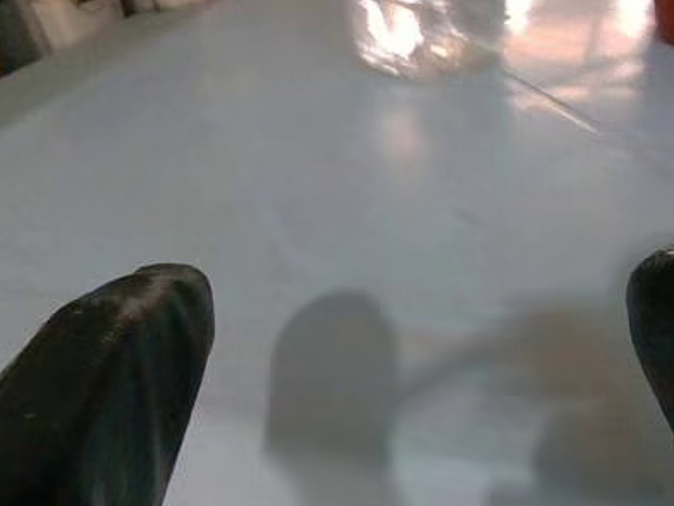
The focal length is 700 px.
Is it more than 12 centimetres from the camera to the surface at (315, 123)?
Yep.
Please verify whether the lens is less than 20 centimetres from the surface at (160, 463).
Yep.
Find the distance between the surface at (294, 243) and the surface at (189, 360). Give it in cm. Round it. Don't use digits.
Ten centimetres.
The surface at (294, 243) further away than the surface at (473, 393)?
Yep.
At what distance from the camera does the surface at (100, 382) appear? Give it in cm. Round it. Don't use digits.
Seven centimetres.
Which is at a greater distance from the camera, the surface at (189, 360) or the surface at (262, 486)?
The surface at (262, 486).
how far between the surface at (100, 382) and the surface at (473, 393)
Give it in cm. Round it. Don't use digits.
Eight centimetres.
